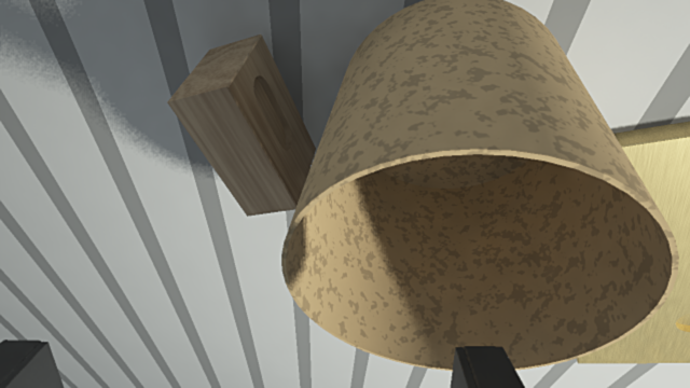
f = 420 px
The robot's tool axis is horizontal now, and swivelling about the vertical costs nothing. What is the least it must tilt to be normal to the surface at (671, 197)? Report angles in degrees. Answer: 90
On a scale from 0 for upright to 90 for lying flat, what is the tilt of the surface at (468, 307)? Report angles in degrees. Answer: 2
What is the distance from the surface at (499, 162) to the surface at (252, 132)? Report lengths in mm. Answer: 117
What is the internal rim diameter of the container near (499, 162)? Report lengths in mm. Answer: 101
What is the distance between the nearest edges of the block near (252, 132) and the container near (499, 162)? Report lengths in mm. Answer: 18
